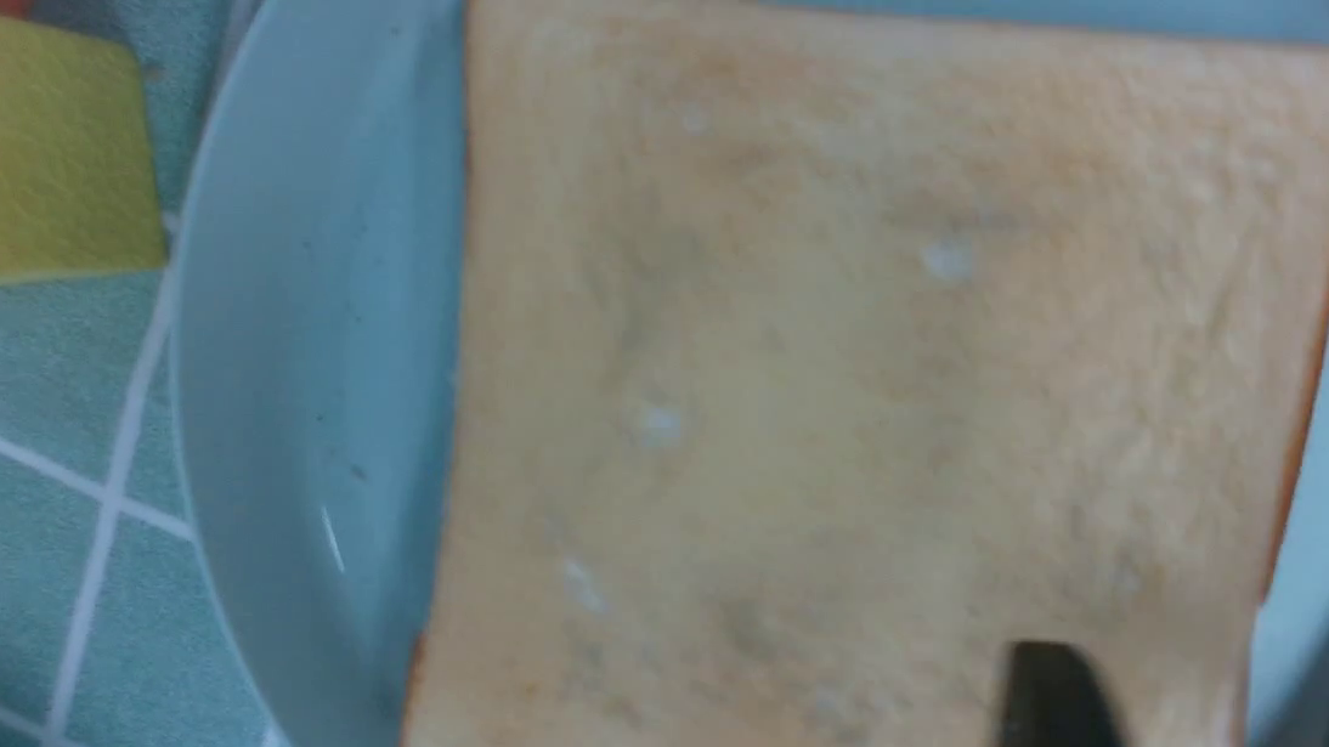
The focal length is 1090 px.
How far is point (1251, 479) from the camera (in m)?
0.136
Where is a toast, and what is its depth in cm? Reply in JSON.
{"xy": [850, 363], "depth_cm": 14.3}
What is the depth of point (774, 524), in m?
0.148
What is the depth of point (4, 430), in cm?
19.5
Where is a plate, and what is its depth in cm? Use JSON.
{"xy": [304, 363], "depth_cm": 17.0}
